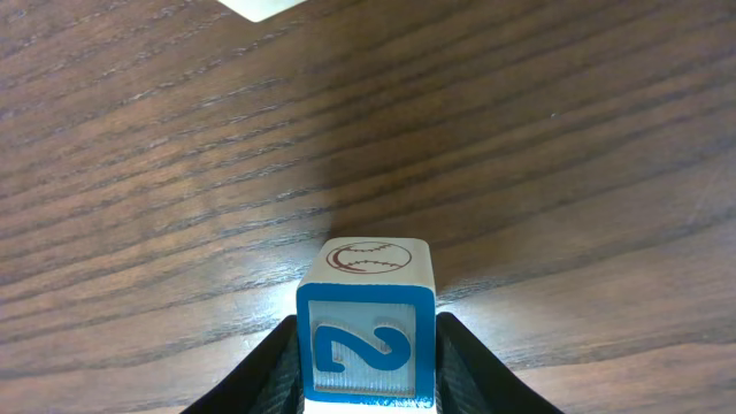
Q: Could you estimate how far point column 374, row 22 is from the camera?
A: 0.093 m from the camera.
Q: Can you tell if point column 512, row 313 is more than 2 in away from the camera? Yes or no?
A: yes
